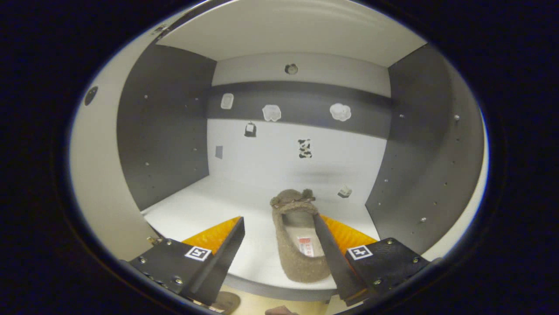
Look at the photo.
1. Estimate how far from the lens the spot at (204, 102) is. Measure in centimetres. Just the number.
33.8
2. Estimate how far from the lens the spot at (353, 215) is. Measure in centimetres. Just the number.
29.7
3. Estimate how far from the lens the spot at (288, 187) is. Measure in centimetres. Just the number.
38.8
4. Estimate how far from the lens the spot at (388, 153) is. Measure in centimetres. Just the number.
25.8
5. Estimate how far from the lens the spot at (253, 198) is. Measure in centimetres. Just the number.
35.7
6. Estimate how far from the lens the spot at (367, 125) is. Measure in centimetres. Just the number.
28.3
